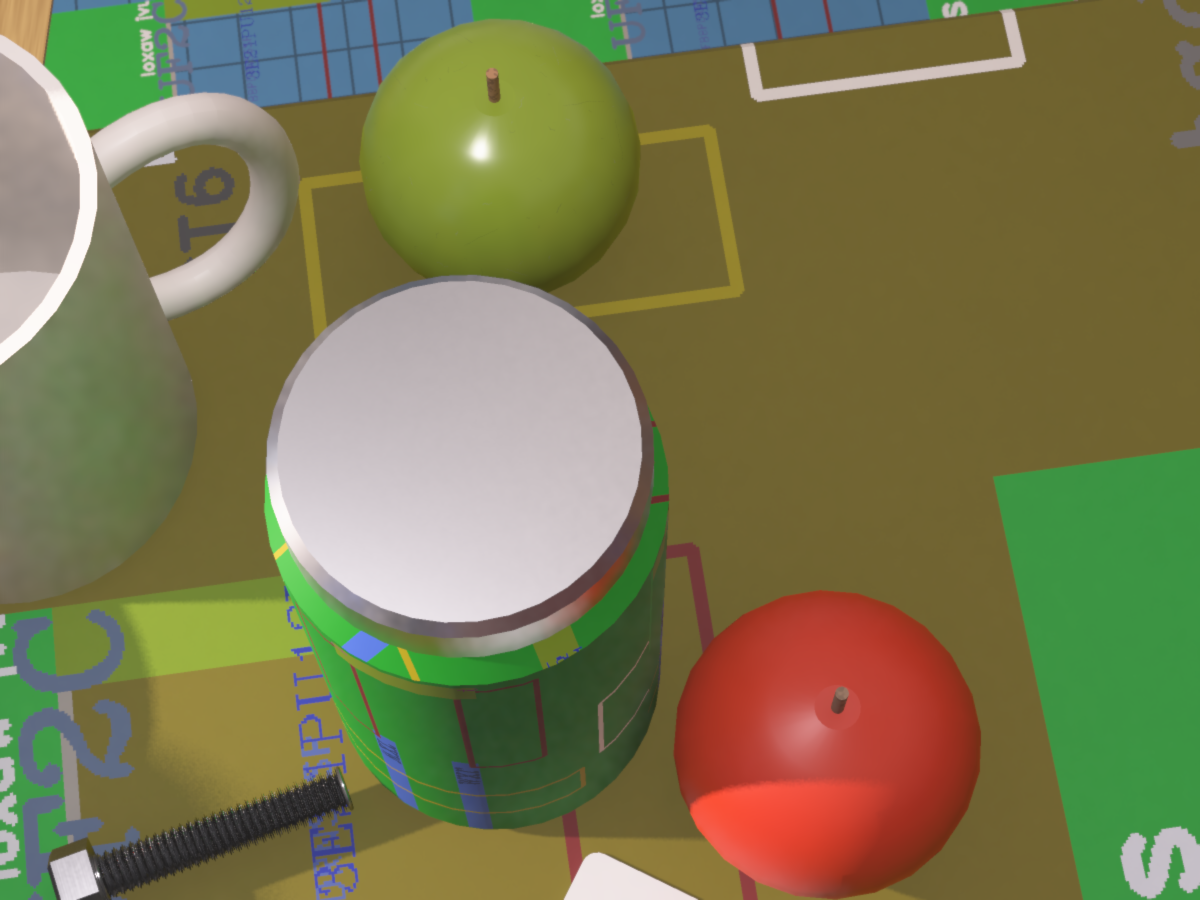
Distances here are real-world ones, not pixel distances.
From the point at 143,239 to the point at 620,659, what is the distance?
189 millimetres

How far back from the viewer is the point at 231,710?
0.527m

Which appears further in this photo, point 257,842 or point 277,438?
point 257,842

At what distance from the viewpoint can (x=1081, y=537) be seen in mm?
539

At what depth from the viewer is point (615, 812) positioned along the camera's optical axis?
0.518m

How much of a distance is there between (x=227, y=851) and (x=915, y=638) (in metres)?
0.146

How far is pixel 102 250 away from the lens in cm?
45.0

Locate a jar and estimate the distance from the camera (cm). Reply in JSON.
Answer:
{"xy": [475, 544], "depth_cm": 39.5}

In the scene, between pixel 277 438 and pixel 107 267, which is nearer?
pixel 277 438

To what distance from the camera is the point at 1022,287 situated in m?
0.560

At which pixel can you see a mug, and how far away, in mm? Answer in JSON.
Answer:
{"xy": [104, 321], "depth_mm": 460}

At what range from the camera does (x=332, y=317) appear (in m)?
0.559

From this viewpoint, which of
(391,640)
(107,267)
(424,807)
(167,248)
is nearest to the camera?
(391,640)

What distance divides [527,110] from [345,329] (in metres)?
0.121

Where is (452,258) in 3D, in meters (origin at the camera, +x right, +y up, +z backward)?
(-0.031, 0.040, -0.523)

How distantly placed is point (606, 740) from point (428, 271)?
11.5 cm

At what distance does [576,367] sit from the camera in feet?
1.329

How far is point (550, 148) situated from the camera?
1.686 ft

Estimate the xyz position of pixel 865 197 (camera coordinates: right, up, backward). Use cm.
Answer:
(6.0, 5.8, -56.8)
